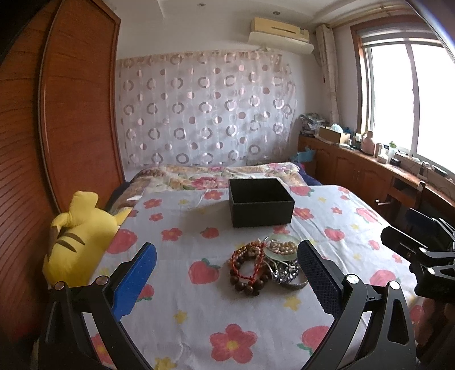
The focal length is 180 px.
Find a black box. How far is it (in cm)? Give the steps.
Pixel: (269, 208)
Edges: (229, 203), (294, 201)
Apparent size = √((294 - 229)² + (203 - 201)²) = 65 px
Physical size ≈ 13.0 cm
Distance from the camera = focal length × physical size / apparent size = 180 × 13.0 / 65 = 36.0 cm
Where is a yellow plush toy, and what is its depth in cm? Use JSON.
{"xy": [89, 225], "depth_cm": 47.5}
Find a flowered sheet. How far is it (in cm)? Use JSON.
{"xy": [163, 178], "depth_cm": 124.2}
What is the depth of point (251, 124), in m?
2.071
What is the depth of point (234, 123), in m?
2.043
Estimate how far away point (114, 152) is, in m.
1.075
